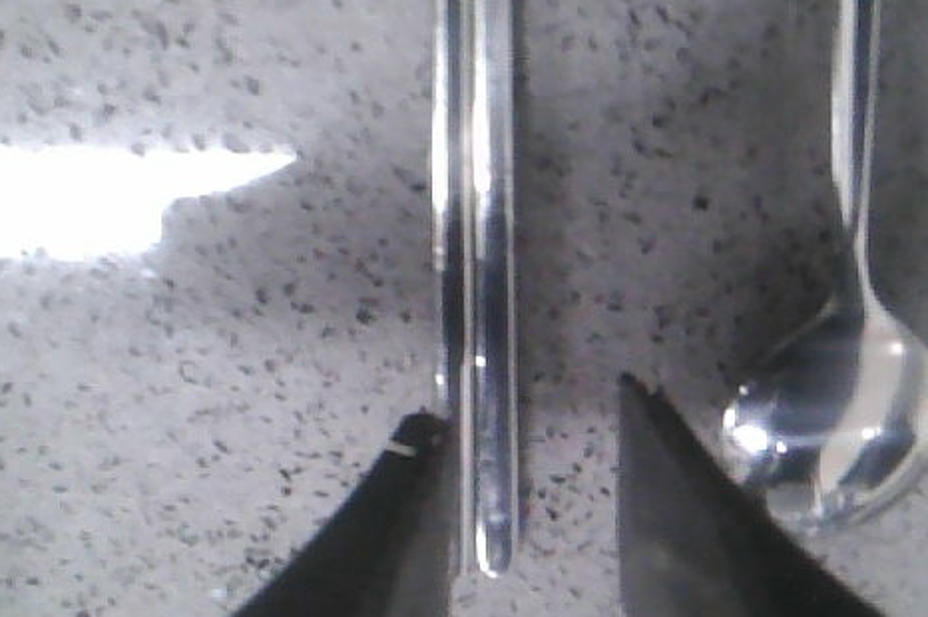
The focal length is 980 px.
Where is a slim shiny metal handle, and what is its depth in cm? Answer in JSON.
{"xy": [474, 209], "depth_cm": 14.7}
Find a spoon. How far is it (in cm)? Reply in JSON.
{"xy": [833, 426], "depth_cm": 15.7}
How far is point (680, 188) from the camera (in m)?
0.149
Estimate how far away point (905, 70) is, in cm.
14.8
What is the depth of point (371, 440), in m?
0.156
